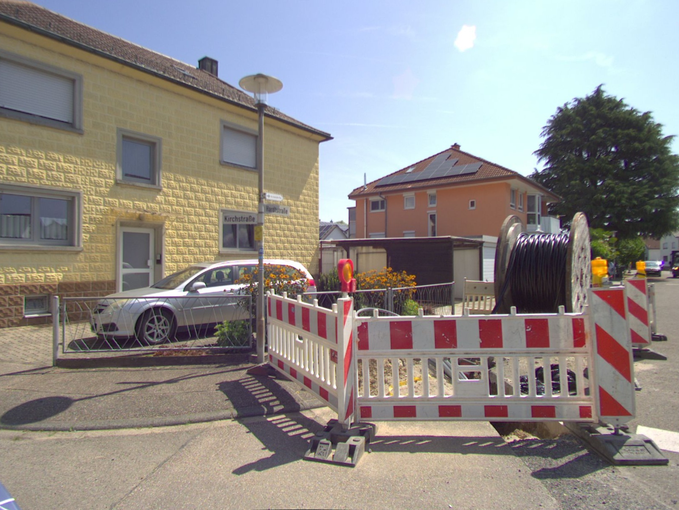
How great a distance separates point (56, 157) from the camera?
9701 millimetres

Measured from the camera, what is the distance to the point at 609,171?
1659 inches

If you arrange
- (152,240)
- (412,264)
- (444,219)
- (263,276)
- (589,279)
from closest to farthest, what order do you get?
(263,276)
(589,279)
(152,240)
(412,264)
(444,219)

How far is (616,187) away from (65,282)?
44858 millimetres

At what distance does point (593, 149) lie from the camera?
44328mm

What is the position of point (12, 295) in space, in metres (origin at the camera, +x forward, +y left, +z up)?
(8.89, 7.27, -0.88)

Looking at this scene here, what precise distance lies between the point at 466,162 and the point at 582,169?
1766cm

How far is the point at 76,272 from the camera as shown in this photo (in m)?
10.1

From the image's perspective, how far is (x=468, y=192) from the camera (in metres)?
29.9

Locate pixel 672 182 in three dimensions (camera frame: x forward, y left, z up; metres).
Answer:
(40.29, -29.66, 6.28)

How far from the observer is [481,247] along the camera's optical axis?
16.8 m

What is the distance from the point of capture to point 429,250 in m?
15.0

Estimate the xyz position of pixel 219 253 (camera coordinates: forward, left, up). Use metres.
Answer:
(13.53, 3.92, 0.06)

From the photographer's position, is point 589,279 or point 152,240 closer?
point 589,279

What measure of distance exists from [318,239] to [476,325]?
8.65 metres

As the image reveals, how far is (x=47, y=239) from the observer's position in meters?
9.77

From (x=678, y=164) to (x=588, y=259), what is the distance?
42656 millimetres

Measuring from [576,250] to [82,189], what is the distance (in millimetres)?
11008

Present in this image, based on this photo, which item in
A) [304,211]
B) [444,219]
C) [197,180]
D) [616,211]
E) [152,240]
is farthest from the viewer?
[616,211]

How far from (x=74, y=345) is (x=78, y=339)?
19 centimetres

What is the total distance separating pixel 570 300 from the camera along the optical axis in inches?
314

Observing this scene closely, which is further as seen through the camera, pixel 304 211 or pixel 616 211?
pixel 616 211

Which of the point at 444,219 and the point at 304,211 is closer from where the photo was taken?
the point at 304,211
